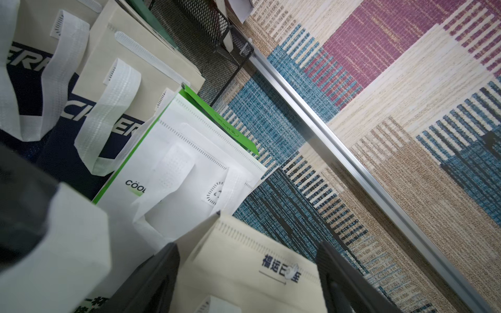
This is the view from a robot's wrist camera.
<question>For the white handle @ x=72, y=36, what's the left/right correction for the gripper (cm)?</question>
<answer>left by 18.4 centimetres</answer>
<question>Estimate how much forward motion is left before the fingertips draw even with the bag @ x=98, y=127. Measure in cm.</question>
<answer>11.5 centimetres</answer>
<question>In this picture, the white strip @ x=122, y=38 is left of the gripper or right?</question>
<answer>left</answer>
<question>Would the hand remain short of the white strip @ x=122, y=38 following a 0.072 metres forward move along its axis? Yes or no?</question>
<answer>yes</answer>
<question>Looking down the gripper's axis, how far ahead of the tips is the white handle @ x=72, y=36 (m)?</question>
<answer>0.150 metres</answer>
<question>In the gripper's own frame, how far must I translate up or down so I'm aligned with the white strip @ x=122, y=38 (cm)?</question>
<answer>up by 10.6 centimetres</answer>
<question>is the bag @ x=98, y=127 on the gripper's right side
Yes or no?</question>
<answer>no</answer>
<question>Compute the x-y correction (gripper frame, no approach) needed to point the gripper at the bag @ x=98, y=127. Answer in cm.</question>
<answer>left by 16.0 centimetres and up by 2.9 centimetres</answer>
